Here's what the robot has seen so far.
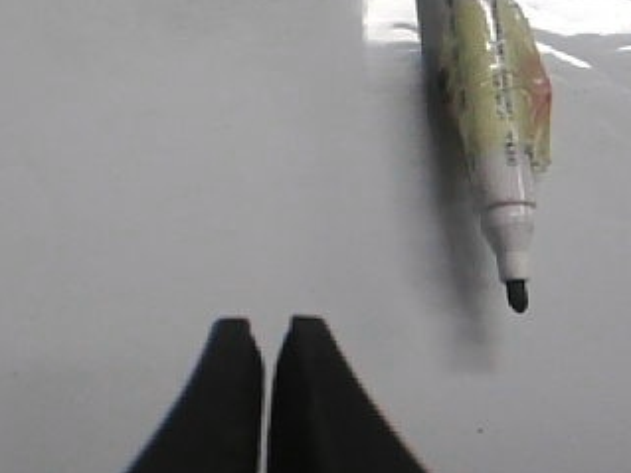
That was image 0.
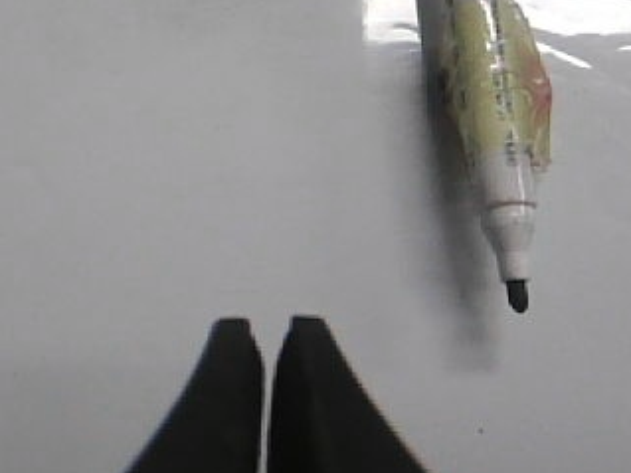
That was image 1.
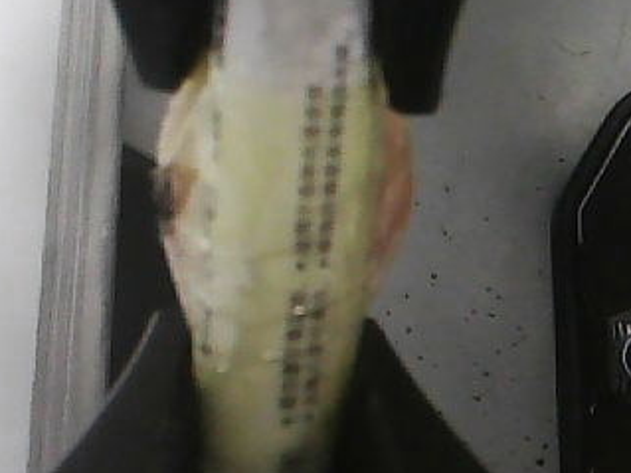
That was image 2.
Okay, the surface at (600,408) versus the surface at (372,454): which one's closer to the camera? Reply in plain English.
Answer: Comparing the surface at (600,408) with the surface at (372,454), the nearer to the camera is the surface at (372,454).
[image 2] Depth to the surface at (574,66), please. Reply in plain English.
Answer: The surface at (574,66) lies at roughly 107.5 cm from the camera.
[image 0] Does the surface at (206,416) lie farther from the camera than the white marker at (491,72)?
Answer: no
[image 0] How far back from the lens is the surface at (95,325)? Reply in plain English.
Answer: Seen from the camera, the surface at (95,325) lies at a depth of 25.6 cm.
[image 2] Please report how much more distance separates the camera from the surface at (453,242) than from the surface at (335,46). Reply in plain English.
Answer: The distance from the camera to the surface at (453,242) exceeds that to the surface at (335,46) by 97.6 cm.
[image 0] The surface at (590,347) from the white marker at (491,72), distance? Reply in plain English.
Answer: Taking depth into account, the surface at (590,347) and the white marker at (491,72) are 7.5 cm apart.
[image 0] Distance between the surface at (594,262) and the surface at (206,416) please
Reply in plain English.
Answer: The segment joining the surface at (594,262) and the surface at (206,416) has a length of 19.6 cm.
